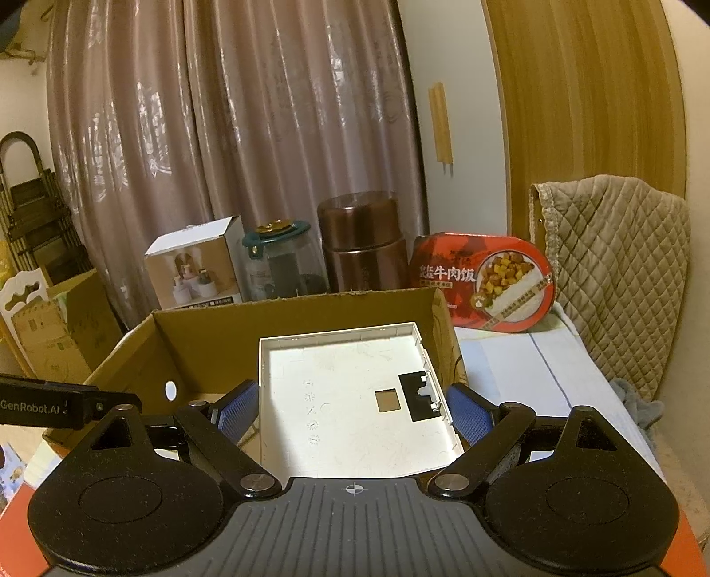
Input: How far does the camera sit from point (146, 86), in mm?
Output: 1023
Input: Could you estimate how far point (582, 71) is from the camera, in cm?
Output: 35.6
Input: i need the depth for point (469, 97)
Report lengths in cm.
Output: 54.0
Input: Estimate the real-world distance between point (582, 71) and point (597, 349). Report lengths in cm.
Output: 51.5
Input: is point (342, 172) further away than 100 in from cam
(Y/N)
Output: N
